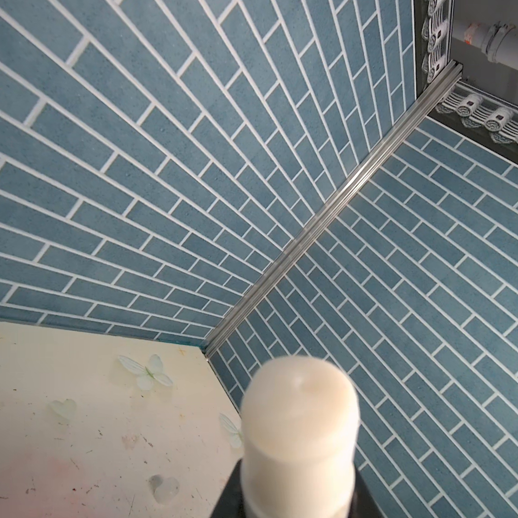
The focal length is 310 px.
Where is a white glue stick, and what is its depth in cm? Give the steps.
Position in the image: (299, 410)
Opposite edges: (243, 449), (354, 449)
Span in the image = 354 - 243 = 111 px
Actual span: about 2.0 cm
Depth = focal length * actual span / span in the image = 310 * 2.0 / 111 = 5.6 cm
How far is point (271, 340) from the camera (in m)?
0.830
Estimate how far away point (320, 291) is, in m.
0.803
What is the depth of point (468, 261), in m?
0.677
